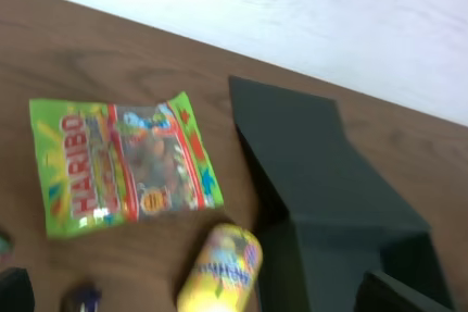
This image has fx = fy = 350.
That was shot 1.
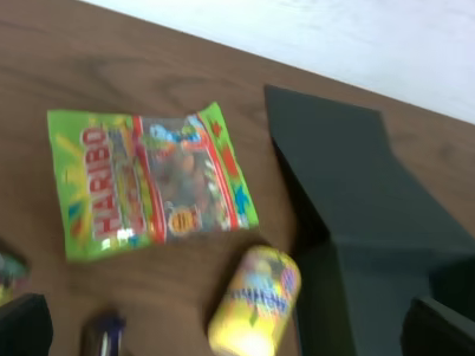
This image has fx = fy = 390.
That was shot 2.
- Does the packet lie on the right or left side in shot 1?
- left
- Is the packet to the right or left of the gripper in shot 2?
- left
